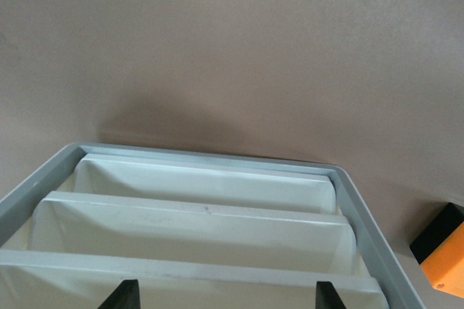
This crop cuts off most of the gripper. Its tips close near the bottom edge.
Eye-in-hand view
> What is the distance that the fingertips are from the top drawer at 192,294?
3.8 centimeters
